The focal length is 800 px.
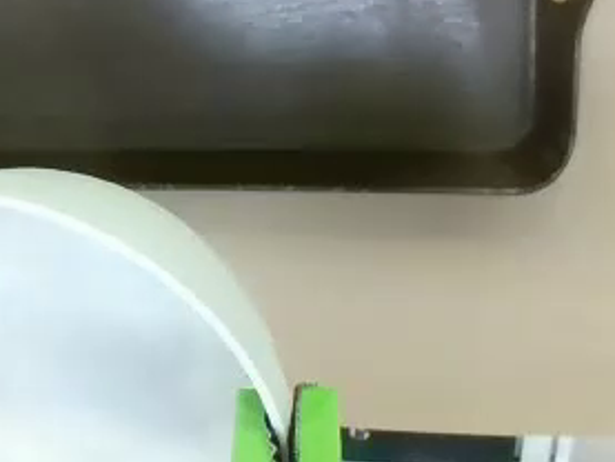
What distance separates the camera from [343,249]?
1.557 ft

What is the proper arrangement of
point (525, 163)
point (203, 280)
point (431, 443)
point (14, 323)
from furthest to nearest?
point (431, 443)
point (525, 163)
point (14, 323)
point (203, 280)

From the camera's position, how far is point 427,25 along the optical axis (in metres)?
0.425

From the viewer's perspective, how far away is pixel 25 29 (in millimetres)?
455

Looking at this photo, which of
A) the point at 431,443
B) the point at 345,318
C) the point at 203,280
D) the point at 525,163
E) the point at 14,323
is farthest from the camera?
the point at 431,443

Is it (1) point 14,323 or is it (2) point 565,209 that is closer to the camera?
(1) point 14,323

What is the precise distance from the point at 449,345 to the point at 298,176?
0.141 meters

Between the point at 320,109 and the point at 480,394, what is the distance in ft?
0.662

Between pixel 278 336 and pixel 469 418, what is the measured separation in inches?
5.20

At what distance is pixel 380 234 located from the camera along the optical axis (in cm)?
46.8

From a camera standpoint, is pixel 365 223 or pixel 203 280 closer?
pixel 203 280

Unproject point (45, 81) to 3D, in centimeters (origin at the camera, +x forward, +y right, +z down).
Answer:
(46.3, -15.7, -9.0)

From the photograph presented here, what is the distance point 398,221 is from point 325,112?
0.076 m

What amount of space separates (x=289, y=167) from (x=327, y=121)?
0.034 meters

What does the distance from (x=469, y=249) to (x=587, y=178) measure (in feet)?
0.262

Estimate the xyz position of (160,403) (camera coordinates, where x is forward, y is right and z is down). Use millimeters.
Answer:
(177, -33, 39)

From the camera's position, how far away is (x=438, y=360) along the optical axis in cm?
48.7

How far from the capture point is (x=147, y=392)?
0.580 feet

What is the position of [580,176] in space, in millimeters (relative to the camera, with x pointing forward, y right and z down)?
(443, 156, -30)

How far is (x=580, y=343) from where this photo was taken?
1.548 feet

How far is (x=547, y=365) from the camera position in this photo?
47.9 cm

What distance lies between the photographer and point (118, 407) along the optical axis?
0.181 meters
